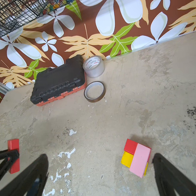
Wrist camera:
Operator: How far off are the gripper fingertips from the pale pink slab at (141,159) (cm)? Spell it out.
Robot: twenty centimetres
